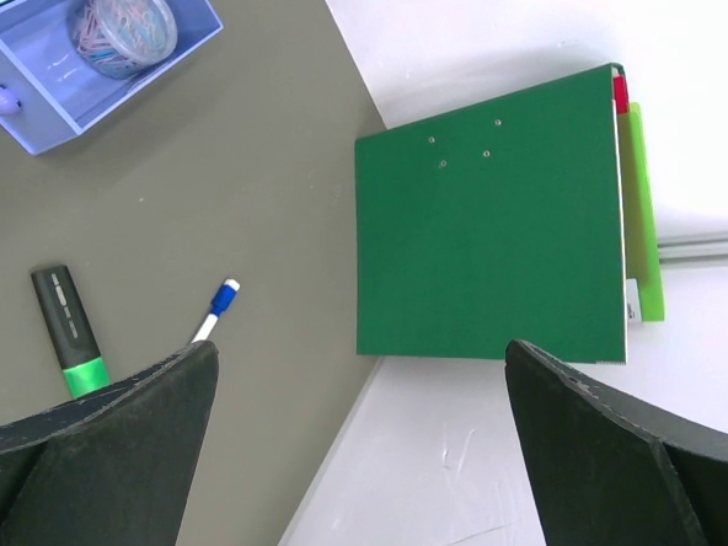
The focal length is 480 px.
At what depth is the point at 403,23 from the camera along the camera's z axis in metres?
0.598

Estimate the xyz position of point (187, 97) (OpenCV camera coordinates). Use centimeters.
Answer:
(-16.6, -16.5, 45.6)

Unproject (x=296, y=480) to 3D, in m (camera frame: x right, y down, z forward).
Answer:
(-0.075, 0.231, 0.531)

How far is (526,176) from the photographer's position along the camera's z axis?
495 millimetres

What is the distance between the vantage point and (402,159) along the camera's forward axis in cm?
59.7

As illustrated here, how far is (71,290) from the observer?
358mm

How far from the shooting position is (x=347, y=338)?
612mm

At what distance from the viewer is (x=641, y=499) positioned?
74 mm

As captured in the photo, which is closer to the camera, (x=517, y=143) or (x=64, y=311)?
(x=64, y=311)

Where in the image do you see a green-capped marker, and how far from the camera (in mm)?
[68, 335], 350 mm

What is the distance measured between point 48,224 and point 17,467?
355 millimetres

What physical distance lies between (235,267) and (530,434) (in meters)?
0.404

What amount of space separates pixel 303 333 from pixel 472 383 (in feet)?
0.774

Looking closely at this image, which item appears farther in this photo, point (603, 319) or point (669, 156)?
point (669, 156)

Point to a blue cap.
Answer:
(225,296)

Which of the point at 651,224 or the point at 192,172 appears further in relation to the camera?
the point at 651,224

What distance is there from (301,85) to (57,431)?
1.832ft

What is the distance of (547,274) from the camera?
474 millimetres

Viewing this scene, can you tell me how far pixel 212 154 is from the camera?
0.474 meters
